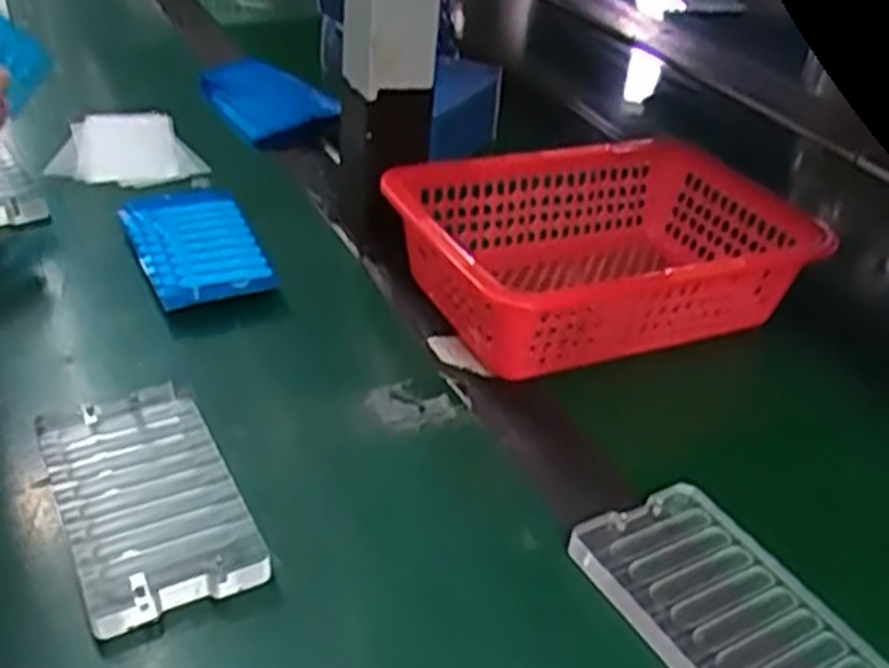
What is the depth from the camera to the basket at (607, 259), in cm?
53.8
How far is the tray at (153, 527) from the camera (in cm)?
39.0
